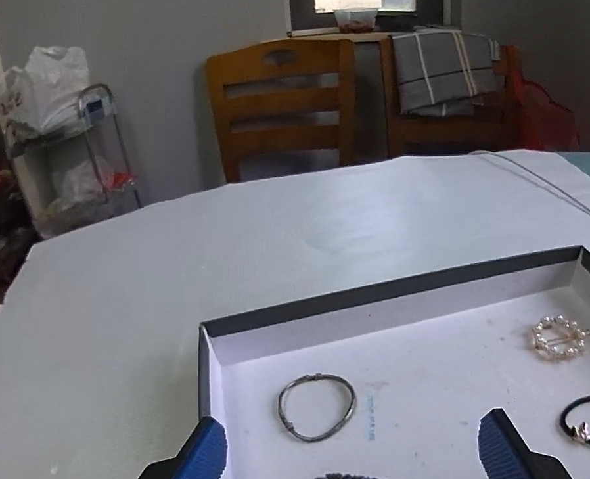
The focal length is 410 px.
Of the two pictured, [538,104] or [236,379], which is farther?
[538,104]

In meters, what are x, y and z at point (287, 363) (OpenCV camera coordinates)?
(-0.006, 0.081, 0.257)

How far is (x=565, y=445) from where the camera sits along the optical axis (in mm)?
167

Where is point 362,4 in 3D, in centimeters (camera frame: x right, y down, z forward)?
(18.3, -77.8, 115.1)

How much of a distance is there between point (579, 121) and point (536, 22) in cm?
35.3

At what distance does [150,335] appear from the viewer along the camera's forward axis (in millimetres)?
304

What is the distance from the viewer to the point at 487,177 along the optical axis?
1.551 feet

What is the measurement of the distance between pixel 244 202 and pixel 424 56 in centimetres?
81.1

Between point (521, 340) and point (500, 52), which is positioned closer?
point (521, 340)

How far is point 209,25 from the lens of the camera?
1.037 metres

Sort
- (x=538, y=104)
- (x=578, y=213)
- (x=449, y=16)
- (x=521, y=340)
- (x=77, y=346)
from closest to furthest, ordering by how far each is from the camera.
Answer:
(x=521, y=340) < (x=77, y=346) < (x=578, y=213) < (x=538, y=104) < (x=449, y=16)

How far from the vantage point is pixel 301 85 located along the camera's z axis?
1.127 m

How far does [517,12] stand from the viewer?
1.006m

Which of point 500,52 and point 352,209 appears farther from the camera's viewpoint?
point 500,52

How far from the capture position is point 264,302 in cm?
31.9

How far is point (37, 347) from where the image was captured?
1.026 ft

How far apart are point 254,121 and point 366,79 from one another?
0.346 meters

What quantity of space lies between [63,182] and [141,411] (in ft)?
3.060

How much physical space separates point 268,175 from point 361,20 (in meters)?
0.556

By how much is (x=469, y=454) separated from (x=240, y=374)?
15.1cm

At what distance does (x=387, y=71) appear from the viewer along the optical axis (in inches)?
40.77

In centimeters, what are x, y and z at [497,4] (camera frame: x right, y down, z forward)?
(59.4, -79.1, 102.5)

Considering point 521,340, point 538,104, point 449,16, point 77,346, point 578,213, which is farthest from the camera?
point 449,16
